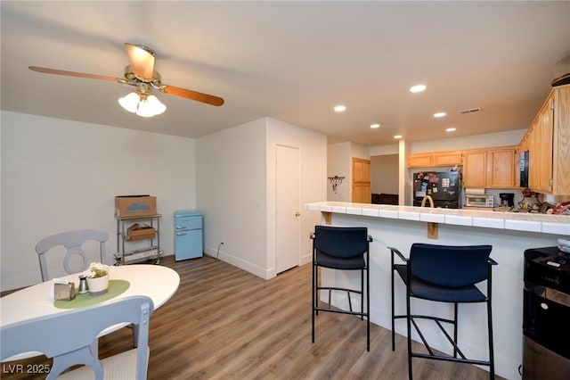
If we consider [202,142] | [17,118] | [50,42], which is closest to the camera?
[50,42]

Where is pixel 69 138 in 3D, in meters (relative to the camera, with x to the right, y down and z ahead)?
(-3.42, -0.82, 3.63)

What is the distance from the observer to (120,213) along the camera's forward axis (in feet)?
12.6

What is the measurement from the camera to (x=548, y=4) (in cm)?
130

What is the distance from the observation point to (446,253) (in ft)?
4.90

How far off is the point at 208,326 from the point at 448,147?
576 cm

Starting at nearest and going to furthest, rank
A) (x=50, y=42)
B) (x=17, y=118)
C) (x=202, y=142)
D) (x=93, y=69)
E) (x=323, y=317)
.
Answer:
(x=50, y=42), (x=93, y=69), (x=323, y=317), (x=17, y=118), (x=202, y=142)

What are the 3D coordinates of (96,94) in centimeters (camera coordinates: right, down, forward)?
(-214, -109, 259)

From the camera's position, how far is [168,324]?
242cm

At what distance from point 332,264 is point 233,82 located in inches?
79.0

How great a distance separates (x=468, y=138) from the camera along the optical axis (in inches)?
193

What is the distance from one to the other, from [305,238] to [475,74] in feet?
10.5

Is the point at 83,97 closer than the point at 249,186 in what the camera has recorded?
Yes

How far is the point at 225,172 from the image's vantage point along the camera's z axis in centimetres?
430

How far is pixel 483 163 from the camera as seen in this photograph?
459 centimetres

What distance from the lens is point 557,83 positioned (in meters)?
1.83

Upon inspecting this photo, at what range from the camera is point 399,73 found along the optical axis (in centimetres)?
213

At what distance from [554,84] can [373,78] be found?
1.41 metres

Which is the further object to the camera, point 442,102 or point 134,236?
point 134,236

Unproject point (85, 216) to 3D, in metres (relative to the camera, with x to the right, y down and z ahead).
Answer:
(-3.31, 0.44, 3.80)

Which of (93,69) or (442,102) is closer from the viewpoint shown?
(93,69)

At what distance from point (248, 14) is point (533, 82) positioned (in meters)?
2.89

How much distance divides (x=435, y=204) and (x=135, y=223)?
6.03 meters
